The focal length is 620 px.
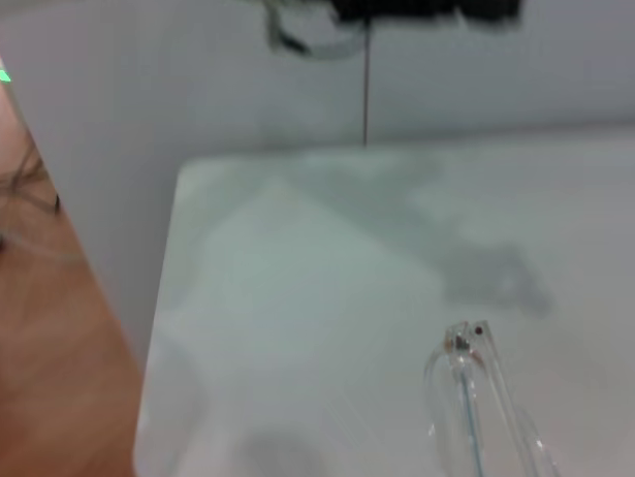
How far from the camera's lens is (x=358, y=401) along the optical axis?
48.7cm

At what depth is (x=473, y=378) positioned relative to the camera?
50.0cm

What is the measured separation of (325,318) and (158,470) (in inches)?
7.16

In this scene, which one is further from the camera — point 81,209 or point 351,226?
point 81,209

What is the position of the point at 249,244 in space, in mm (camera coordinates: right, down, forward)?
(-68, 6, 625)

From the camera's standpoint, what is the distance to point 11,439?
4.340 feet

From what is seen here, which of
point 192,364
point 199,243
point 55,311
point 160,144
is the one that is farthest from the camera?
point 55,311

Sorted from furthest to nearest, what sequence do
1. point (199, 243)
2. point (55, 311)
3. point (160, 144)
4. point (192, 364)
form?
point (55, 311), point (160, 144), point (199, 243), point (192, 364)

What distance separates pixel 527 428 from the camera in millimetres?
466

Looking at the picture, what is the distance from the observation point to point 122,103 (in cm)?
72.6

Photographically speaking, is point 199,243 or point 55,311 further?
point 55,311

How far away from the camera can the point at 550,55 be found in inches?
27.78

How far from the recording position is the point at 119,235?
0.858 m

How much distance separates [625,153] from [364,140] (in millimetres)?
299

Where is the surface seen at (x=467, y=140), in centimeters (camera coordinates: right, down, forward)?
(18.0, -11.7, 75.1)

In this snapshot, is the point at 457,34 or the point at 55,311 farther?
the point at 55,311

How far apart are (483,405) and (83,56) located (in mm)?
542

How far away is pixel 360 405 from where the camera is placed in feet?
1.591

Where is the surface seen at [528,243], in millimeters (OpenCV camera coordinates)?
(207, 5, 615)

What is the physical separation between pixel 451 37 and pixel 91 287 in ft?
4.099

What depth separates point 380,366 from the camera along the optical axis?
1.678ft

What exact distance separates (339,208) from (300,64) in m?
0.171

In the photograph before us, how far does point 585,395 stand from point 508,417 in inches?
2.59
